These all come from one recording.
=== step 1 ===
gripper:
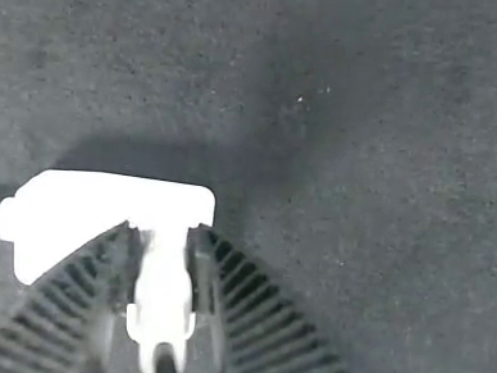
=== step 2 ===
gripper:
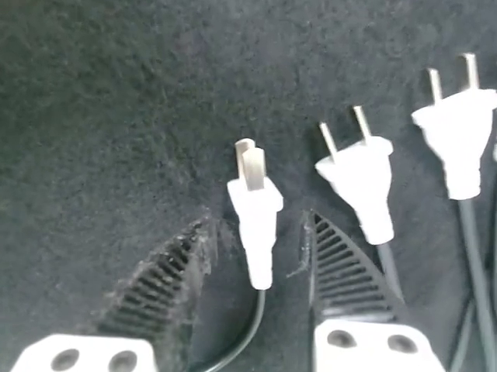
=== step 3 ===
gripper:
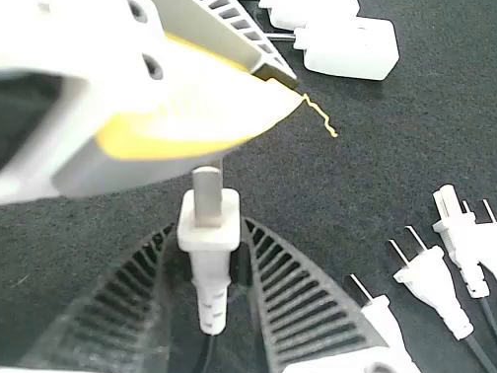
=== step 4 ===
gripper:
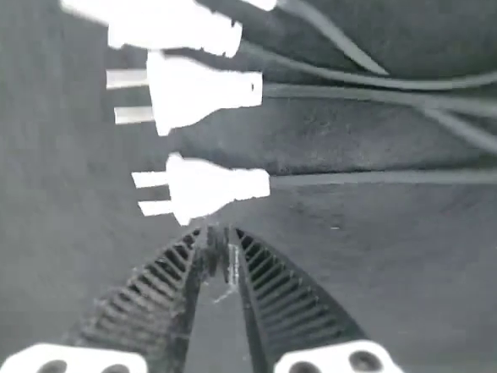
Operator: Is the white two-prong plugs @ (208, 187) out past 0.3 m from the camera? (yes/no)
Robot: no
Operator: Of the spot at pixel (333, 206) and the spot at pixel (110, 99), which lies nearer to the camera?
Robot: Pretty sure it's the spot at pixel (110, 99).
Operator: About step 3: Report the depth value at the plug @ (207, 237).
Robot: Close to 0.115 m.
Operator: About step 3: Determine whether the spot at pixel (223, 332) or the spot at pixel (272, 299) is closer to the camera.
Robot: The spot at pixel (272, 299), it seems.
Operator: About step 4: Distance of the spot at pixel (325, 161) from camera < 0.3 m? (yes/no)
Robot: yes
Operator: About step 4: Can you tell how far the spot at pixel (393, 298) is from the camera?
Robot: Roughly 0.196 m from the viewpoint.
